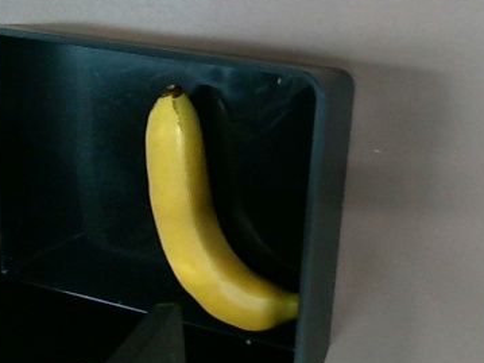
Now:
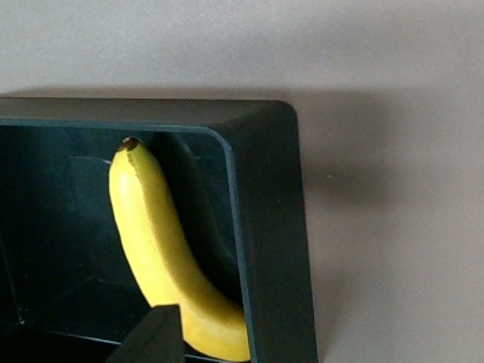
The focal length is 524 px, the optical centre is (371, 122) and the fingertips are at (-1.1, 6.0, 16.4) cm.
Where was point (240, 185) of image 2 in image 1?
[322, 137]
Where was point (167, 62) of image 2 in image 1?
[224, 14]
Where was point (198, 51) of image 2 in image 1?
[261, 7]
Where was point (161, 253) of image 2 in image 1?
[191, 207]
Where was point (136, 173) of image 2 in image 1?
[179, 121]
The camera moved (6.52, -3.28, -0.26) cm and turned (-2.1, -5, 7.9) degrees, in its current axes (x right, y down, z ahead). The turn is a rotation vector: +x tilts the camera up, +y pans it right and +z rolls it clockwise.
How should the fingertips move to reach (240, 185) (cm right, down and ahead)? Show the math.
Same point in image 1: (322, 137)
Lens distortion: small
With the camera's turn undone = (322, 137) rotated by (2.1, 5, -7.9) degrees = (369, 121)
Parallax in x = 369 - 240 = 129 px
Pixels from centre = 369 - 371 = -2 px
Depth = (focal length · move right - pixels from centre · move ahead) / parallax = (524 · 6.52 - (-2) · (-0.26)) / 129 = (3416.48 - 0.52) / 129 = 3415.96 / 129 = 26.5 cm
Right of the camera = (x - centre x) · depth / focal length = (240 - 371) · 26.5 / 524 = -6.6 cm
Down from the camera = (y - centre y) · depth / focal length = (185 - 122) · 26.5 / 524 = 3.2 cm
Offset = (right, down, depth) - fingertips = (-6.6, 3.2, 26.5) - (-1.1, 6.0, 16.4) = (-5.5, -2.8, 10.1) cm
Between the fingers? no
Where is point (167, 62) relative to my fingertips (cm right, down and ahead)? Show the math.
Same point in image 1: (224, 14)
Lens distortion: small
With the camera's turn undone = (224, 14) rotated by (2.1, 5, -7.9) degrees = (257, 14)
Parallax in x = 257 - 167 = 90 px
Pixels from centre = 257 - 371 = -114 px
Depth = (focal length · move right - pixels from centre · move ahead) / parallax = (524 · 6.52 - (-114) · (-0.26)) / 90 = (3416.48 - 29.64) / 90 = 3386.84 / 90 = 37.6 cm
Right of the camera = (x - centre x) · depth / focal length = (167 - 371) · 37.6 / 524 = -14.6 cm
Down from the camera = (y - centre y) · depth / focal length = (62 - 122) · 37.6 / 524 = -4.3 cm
Offset = (right, down, depth) - fingertips = (-14.6, -4.3, 37.6) - (-1.1, 6.0, 16.4) = (-13.5, -10.3, 21.2) cm
Between the fingers? no
